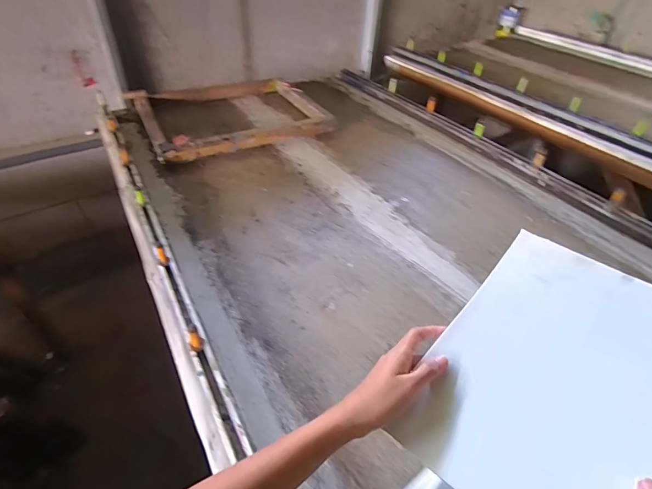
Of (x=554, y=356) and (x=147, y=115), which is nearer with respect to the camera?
(x=554, y=356)

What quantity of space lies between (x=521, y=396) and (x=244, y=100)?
1229 millimetres

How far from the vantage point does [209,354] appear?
1.686 feet

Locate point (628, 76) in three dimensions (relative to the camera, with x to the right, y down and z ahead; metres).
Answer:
(1.153, -0.645, 1.519)

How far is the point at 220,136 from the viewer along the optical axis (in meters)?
0.97

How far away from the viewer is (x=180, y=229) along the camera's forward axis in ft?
2.45

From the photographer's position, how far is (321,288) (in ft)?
2.15

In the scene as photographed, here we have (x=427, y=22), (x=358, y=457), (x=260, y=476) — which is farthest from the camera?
(x=427, y=22)

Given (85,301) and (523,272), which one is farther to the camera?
(85,301)

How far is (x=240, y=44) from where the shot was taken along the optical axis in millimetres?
1615

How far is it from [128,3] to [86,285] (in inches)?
47.76

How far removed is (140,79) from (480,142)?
4.315ft

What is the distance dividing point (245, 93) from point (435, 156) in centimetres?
70.0

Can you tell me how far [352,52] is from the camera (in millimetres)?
2003

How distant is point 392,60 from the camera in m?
1.72

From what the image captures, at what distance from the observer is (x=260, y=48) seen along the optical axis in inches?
65.19

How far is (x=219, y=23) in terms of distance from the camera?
153.4cm

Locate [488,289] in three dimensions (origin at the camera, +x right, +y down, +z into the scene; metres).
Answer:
(0.170, 0.047, 0.409)

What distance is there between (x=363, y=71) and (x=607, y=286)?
190.5 cm

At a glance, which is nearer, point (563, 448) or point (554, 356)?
point (563, 448)

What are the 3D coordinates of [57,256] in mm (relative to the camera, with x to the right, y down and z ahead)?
(-1160, 51, 1538)

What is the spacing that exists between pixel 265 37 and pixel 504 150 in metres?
1.17

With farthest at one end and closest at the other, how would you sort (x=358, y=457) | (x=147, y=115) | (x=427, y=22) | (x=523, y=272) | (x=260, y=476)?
(x=427, y=22) → (x=147, y=115) → (x=358, y=457) → (x=523, y=272) → (x=260, y=476)
